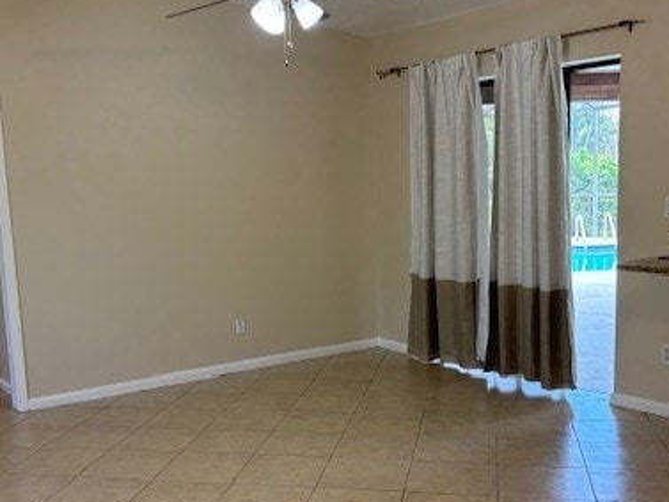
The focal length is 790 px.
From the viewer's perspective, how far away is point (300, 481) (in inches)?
144

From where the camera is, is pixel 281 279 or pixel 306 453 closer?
pixel 306 453

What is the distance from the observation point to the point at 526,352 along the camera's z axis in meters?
5.08

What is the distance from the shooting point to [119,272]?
16.9ft

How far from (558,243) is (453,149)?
41.1 inches

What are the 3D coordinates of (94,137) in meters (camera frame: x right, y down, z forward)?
(-1.53, -0.73, 4.99)

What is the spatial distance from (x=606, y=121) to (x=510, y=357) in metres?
1.67

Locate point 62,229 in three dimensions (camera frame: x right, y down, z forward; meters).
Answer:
(-1.72, -0.14, 4.90)

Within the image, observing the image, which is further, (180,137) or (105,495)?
(180,137)

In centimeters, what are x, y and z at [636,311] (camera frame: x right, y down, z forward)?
(167, 34, 460)

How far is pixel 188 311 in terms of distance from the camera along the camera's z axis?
18.0 feet

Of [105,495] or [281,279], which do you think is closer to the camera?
[105,495]

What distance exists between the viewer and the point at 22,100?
15.4 feet

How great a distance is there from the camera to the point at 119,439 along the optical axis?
430 centimetres

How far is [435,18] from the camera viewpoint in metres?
5.62

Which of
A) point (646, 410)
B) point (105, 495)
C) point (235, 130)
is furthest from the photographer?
point (235, 130)

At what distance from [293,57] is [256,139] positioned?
26.6 inches

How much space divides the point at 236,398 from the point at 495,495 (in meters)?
2.08

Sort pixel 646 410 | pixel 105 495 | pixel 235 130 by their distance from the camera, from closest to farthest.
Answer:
pixel 105 495 → pixel 646 410 → pixel 235 130

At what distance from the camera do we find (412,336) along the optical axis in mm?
5926

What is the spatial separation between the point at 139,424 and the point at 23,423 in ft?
2.40

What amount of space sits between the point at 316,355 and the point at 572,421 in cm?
218

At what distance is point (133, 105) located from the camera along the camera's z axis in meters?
5.14
